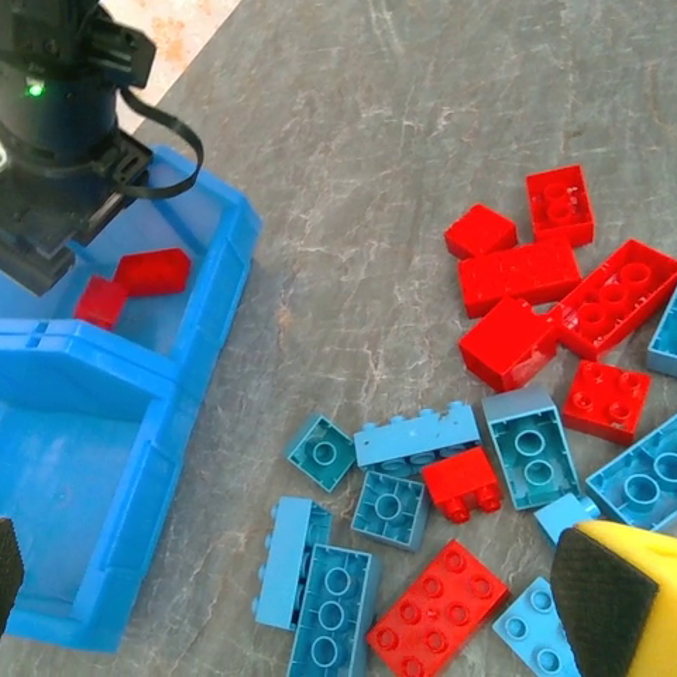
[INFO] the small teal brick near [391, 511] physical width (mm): 36
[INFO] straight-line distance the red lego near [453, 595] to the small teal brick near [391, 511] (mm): 51
